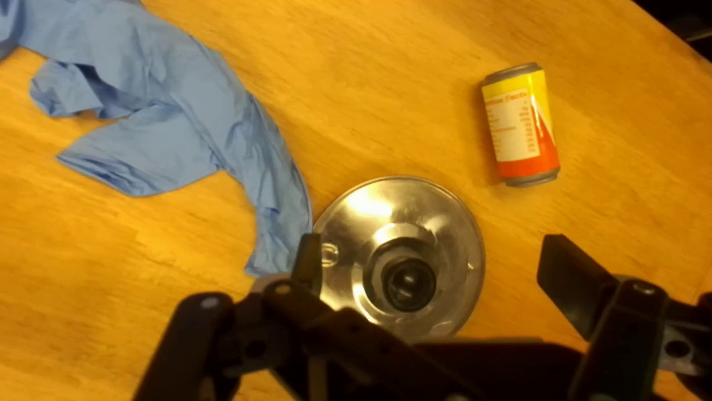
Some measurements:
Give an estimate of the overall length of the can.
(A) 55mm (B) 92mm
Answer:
(A) 55mm
